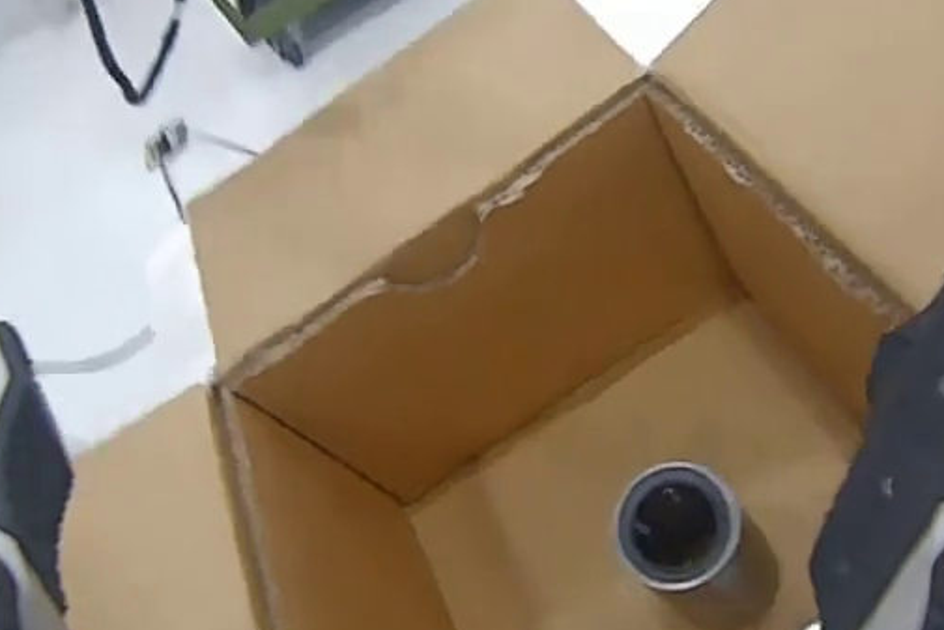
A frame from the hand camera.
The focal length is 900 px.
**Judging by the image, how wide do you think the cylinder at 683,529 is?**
4.7 cm

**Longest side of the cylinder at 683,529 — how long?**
7.9 cm

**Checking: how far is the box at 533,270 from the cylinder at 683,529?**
13.1 cm

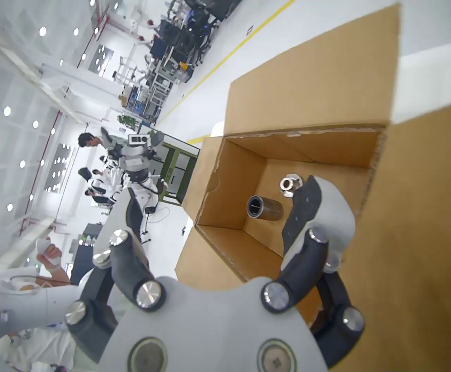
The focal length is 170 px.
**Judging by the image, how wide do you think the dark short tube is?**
4.7 cm

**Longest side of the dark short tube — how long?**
8.4 cm

